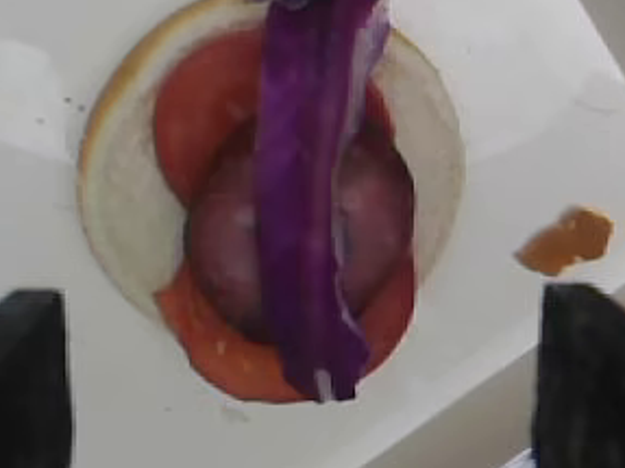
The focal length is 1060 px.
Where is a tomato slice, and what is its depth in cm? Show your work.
Position in the image: (205, 101)
Endpoints: (159, 166), (260, 30)
Apparent span = √((260 − 159)² + (166 − 30)²) = 169 px
Real span ≈ 3.9 cm
Depth = focal length × real span ÷ apparent span = 1060 × 3.9 ÷ 169 = 24.5 cm
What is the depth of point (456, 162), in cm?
25.7
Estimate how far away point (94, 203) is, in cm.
24.9
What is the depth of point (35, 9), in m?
0.251
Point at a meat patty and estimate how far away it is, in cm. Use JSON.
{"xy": [375, 199], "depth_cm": 23.0}
